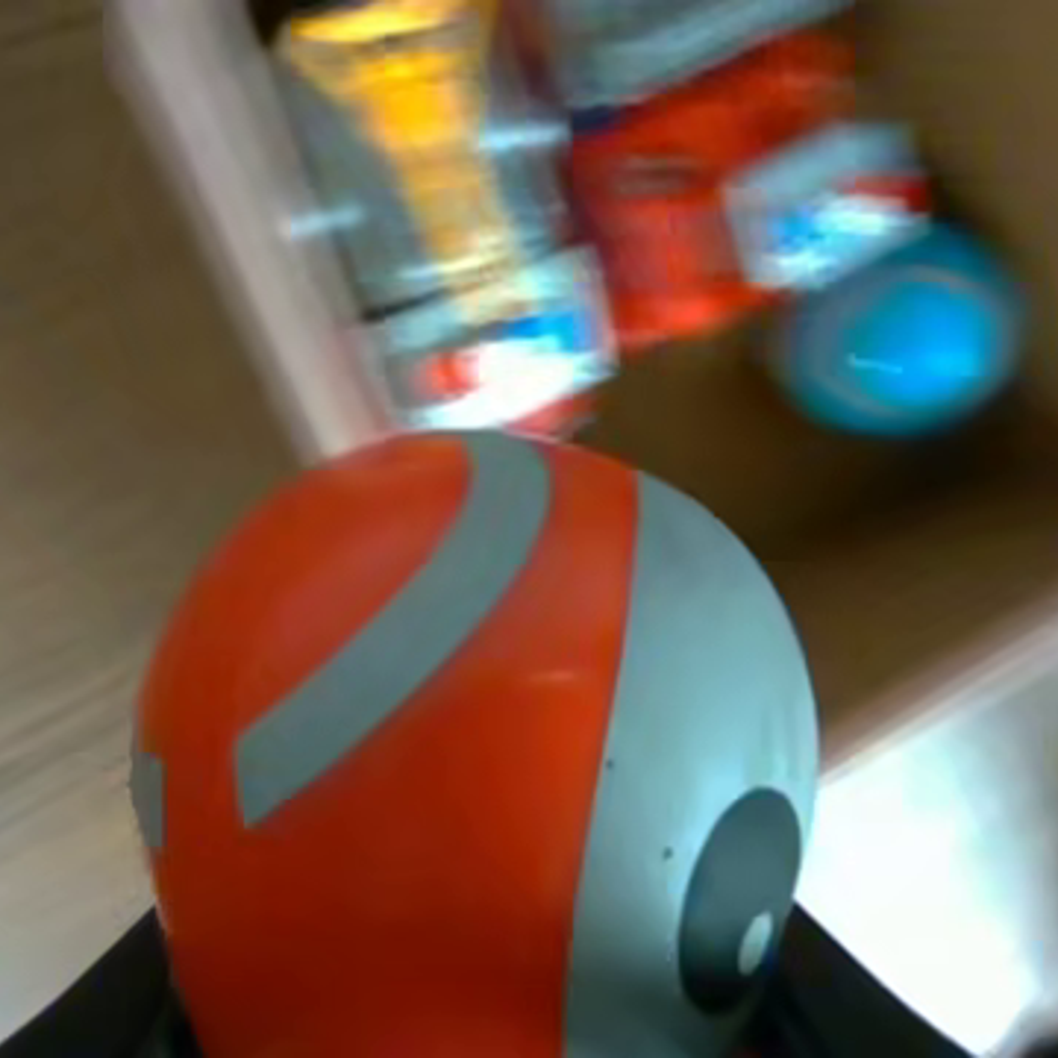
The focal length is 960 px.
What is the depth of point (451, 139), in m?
0.171
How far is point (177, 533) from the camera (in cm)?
24.9
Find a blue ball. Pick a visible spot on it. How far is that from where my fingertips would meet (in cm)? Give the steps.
Where the fingertips would meet: pixel (473, 869), depth: about 9.5 cm
Blue ball: pixel (900, 342), depth: about 24.7 cm
Ahead = object depth - fingertip depth = 24.7 - 9.5 = 15.2 cm
Right of the fingertips: about 11.0 cm
Down from the fingertips: about -8.3 cm
Distance = sqrt(ahead^2 + right^2 + down^2) = sqrt(15.2^2 + 11.0^2 + (-8.3)^2) = 20.5 cm
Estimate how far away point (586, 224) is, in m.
0.211
